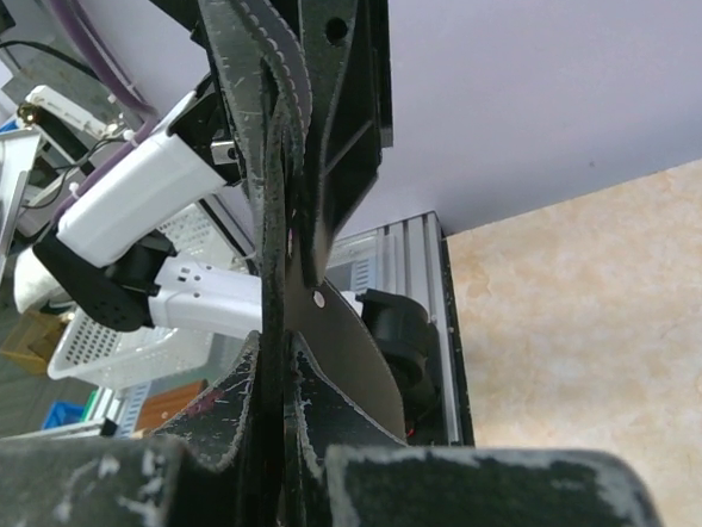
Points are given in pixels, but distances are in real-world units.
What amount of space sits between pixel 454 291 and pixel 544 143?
226mm

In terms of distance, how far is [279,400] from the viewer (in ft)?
0.34

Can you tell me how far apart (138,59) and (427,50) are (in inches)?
13.99

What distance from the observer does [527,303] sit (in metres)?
0.60

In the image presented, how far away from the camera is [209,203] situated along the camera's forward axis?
0.76 m

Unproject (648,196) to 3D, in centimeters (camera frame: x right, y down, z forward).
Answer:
(34.2, -7.8, 63.6)

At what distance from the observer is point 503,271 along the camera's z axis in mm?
651

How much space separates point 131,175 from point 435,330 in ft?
1.32

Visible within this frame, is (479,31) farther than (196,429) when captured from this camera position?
Yes

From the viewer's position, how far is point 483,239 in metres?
0.70

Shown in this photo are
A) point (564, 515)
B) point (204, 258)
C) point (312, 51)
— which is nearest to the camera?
point (564, 515)

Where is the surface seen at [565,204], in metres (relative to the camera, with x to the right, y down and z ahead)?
(0.268, -0.074, 0.682)

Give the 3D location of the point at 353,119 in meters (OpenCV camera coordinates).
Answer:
(0.000, -0.053, 0.191)

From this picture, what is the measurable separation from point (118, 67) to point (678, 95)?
678mm

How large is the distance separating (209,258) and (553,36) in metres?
0.57

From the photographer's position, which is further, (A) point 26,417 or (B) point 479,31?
(A) point 26,417

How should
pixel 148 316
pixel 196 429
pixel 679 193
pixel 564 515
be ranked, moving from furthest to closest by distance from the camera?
pixel 679 193, pixel 148 316, pixel 196 429, pixel 564 515

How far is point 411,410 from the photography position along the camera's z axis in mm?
530

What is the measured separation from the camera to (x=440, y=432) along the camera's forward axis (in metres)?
0.53

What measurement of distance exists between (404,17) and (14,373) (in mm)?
2884

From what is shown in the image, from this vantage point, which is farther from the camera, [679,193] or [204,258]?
[204,258]

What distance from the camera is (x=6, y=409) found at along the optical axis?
7.811 ft

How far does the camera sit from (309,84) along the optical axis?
16.3cm
